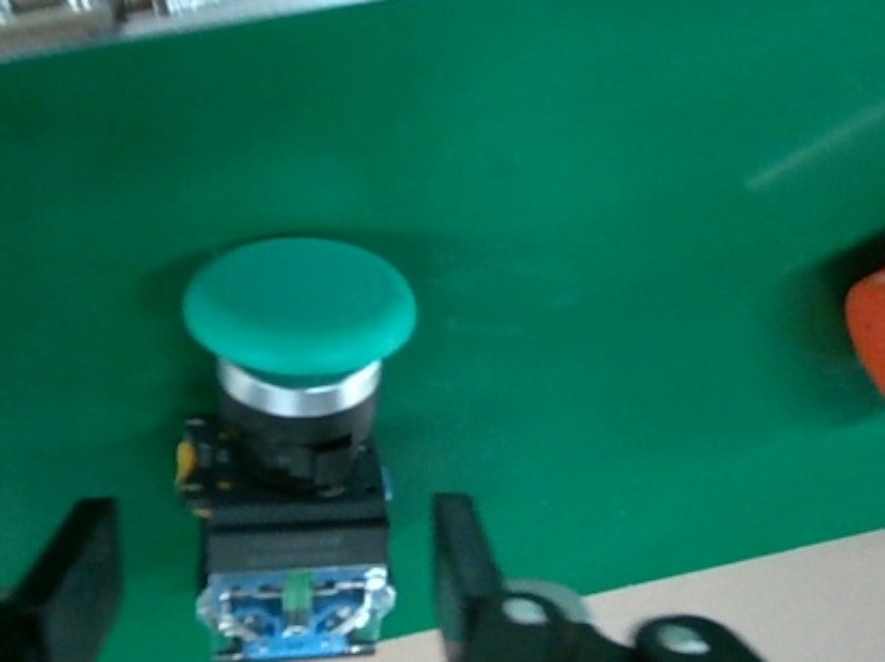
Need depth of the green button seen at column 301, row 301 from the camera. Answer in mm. It's roughly 147 mm from the lens.
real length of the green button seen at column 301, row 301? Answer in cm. Maybe 4.1 cm.
